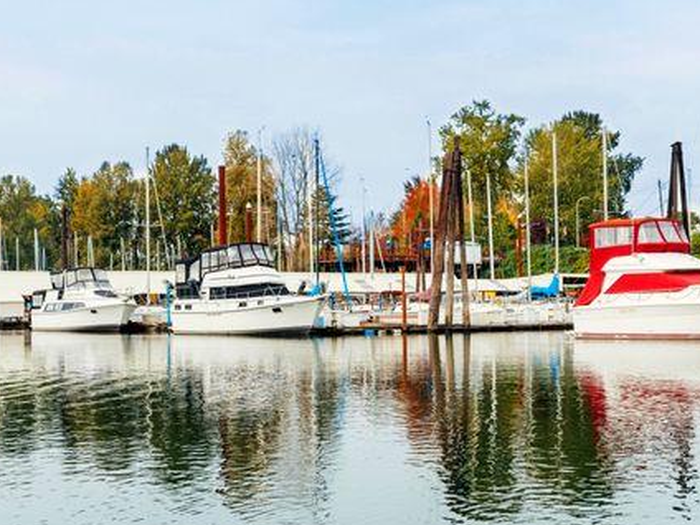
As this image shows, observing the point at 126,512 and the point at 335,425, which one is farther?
the point at 335,425

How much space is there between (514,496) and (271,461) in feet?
17.4

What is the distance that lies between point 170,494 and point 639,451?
8861mm

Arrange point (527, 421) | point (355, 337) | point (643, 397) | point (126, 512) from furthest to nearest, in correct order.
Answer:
1. point (355, 337)
2. point (643, 397)
3. point (527, 421)
4. point (126, 512)

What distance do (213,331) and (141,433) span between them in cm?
3989

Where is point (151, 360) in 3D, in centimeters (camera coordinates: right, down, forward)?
(-866, 429, 4513)

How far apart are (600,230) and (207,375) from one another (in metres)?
25.6

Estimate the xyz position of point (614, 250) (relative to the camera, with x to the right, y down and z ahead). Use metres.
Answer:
(13.80, -0.65, 52.86)

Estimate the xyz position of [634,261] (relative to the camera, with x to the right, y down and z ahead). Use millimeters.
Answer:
(14354, -43, 51107)

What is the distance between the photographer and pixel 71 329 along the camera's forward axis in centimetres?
7447

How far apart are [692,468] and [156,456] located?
1015 cm

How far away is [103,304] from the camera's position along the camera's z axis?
7280 cm

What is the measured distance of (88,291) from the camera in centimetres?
7457

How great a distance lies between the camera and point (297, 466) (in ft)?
62.3

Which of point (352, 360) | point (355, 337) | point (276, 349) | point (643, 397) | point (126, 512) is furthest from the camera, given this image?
point (355, 337)

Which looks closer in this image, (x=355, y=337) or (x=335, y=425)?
(x=335, y=425)

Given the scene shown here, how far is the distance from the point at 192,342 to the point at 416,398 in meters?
30.9

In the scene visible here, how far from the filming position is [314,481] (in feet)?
58.1

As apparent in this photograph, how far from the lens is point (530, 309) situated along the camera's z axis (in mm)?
66680

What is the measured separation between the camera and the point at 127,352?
51.0 m

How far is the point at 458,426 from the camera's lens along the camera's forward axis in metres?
23.1

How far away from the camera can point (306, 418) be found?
2509cm
